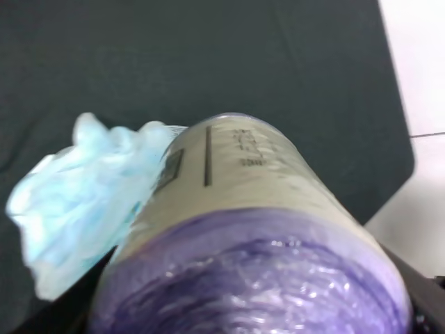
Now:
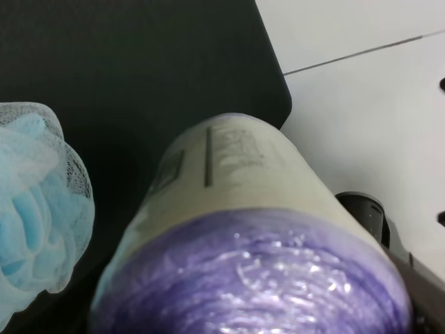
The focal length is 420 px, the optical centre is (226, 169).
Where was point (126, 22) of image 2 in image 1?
[262, 77]
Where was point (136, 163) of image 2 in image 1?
hidden
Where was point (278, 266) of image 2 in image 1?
moved
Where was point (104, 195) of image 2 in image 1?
hidden
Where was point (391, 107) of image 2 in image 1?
out of view
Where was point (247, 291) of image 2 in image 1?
moved
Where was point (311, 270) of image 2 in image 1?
moved
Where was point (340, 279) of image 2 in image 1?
moved
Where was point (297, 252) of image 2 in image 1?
moved
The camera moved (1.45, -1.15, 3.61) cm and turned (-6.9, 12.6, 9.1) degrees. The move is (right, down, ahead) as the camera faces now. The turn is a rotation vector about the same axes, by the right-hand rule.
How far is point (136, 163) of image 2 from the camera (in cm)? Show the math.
Match in image 1: hidden, so can't triangulate
Depth ~ 40.9 cm
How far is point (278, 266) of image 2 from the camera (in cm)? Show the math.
Match in image 1: it moved, so can't triangulate
Depth ~ 6.9 cm
